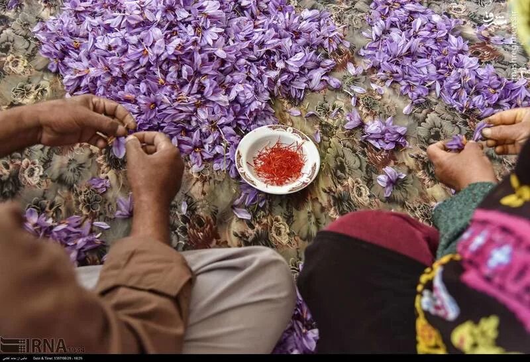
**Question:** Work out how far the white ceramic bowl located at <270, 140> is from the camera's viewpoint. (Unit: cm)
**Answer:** About 93.6 centimeters.

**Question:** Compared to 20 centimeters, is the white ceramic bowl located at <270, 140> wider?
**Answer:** no

